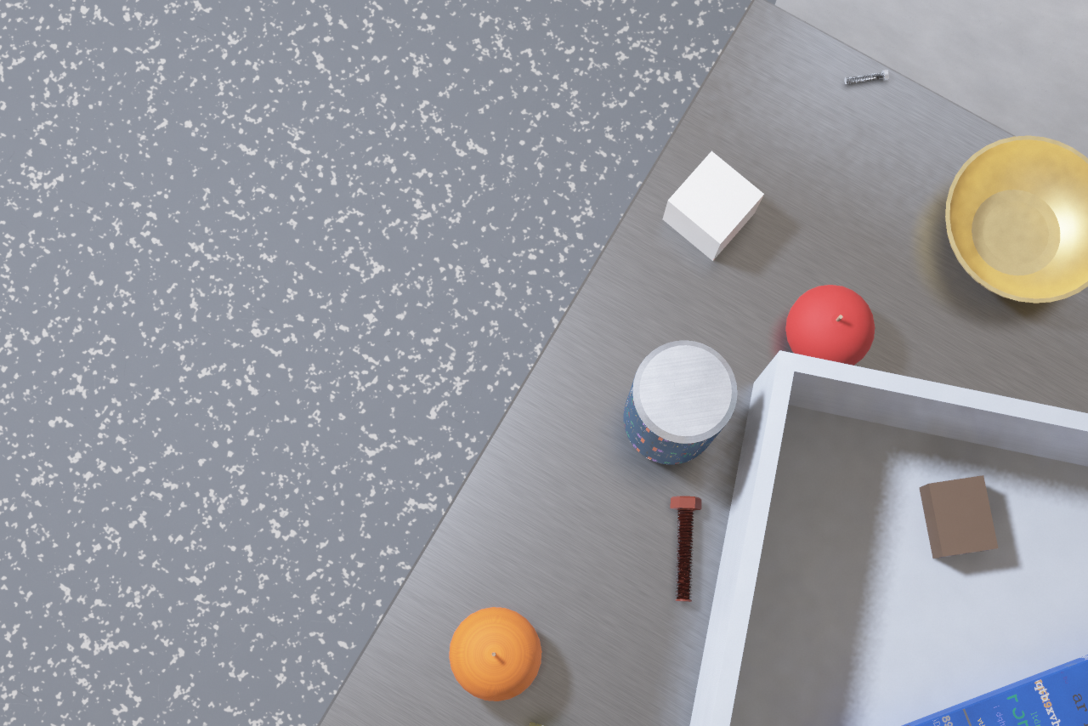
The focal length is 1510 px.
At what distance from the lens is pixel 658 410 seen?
0.95m

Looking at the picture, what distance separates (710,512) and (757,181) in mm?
244

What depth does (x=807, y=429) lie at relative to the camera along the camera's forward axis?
1.06 metres

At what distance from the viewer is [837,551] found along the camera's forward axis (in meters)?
1.05

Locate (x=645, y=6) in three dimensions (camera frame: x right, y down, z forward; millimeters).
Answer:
(124, -436, 1848)

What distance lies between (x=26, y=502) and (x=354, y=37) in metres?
0.67

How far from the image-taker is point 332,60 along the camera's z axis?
6.021 ft

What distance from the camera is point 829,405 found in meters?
1.04

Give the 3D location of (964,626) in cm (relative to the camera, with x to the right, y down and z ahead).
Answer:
(28.9, 18.2, 103.9)

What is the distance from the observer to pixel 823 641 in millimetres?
1037

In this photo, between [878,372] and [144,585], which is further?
[144,585]

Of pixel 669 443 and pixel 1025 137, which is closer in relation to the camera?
pixel 669 443

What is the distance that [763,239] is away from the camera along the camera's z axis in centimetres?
109.2

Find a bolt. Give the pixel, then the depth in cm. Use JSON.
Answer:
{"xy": [684, 542], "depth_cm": 104.0}

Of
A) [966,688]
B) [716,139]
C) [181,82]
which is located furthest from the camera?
[181,82]

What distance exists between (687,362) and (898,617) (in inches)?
9.84

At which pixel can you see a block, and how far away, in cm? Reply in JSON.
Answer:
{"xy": [958, 517], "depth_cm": 102.5}

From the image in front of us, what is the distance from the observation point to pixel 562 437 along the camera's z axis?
106.6 centimetres

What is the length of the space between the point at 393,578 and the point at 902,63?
0.79 meters
